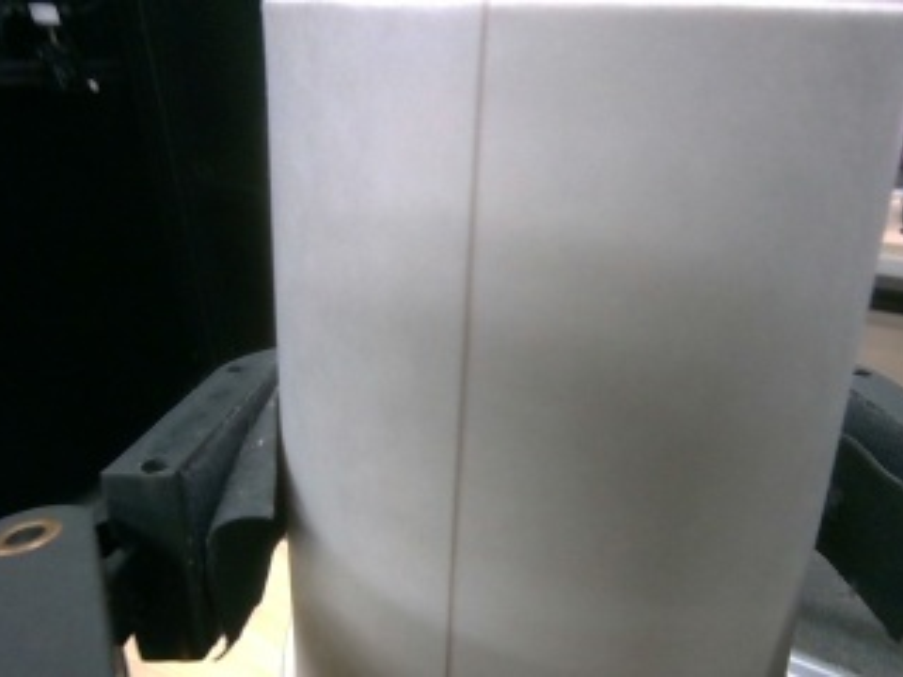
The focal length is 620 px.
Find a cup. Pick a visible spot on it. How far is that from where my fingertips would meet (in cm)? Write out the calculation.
Where the fingertips would meet: at (526, 374), depth ≈ 11.2 cm
Cup: at (588, 339), depth ≈ 5.0 cm
Forward = object depth - fingertip depth = 5.0 - 11.2 = -6.2 cm
Right of the fingertips ≈ 0.0 cm
Down from the fingertips ≈ -0.6 cm
Distance = sqrt(forward^2 + right^2 + down^2) = sqrt((-6.2)^2 + 0.0^2 + (-0.6)^2) = 6.2 cm
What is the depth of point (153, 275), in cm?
128.3
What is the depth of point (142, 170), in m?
1.223
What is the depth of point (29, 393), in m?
1.093
